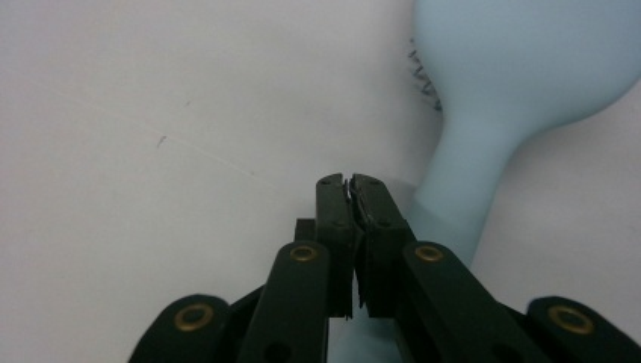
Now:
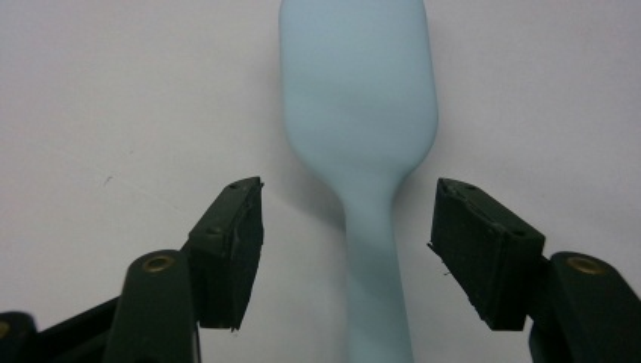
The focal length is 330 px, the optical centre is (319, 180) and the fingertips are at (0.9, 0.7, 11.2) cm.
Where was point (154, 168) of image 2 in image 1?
[220, 123]
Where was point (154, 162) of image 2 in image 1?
[219, 115]
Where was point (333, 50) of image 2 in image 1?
out of view
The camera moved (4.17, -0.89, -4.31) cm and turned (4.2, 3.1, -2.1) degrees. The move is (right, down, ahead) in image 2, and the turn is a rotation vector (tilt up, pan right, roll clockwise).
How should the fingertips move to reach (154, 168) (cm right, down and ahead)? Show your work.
Same point in image 1: (220, 123)
Lens distortion: small
Corrected for the turn = (220, 123) rotated by (-4.2, -3.1, 2.1) degrees = (203, 143)
Disparity in x = 203 - 154 = 49 px
Pixels from centre = 203 - 319 = -116 px
Depth = (focal length * move right - pixels from centre * move ahead) / disparity = (330 * 4.17 - (-116) * (-4.31)) / 49 = (1376.1 - 499.96) / 49 = 876.14 / 49 = 17.9 cm
Right of the camera = (x - centre x) * depth / focal length = (154 - 319) * 17.9 / 330 = -8.9 cm
Down from the camera = (y - centre y) * depth / focal length = (168 - 180) * 17.9 / 330 = -0.7 cm
Offset = (right, down, depth) - fingertips = (-8.9, -0.7, 17.9) - (0.9, 0.7, 11.2) = (-9.8, -1.4, 6.7) cm
Between the fingers? no
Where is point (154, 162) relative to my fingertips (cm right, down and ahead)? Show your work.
Same point in image 1: (219, 115)
Lens distortion: small
Corrected for the turn = (219, 115) rotated by (-4.2, -3.1, 2.1) degrees = (203, 135)
Disparity in x = 203 - 154 = 49 px
Pixels from centre = 203 - 319 = -116 px
Depth = (focal length * move right - pixels from centre * move ahead) / disparity = (330 * 4.17 - (-116) * (-4.31)) / 49 = (1376.1 - 499.96) / 49 = 876.14 / 49 = 17.9 cm
Right of the camera = (x - centre x) * depth / focal length = (154 - 319) * 17.9 / 330 = -8.9 cm
Down from the camera = (y - centre y) * depth / focal length = (162 - 180) * 17.9 / 330 = -1.0 cm
Offset = (right, down, depth) - fingertips = (-8.9, -1.0, 17.9) - (0.9, 0.7, 11.2) = (-9.8, -1.7, 6.7) cm
Between the fingers? no
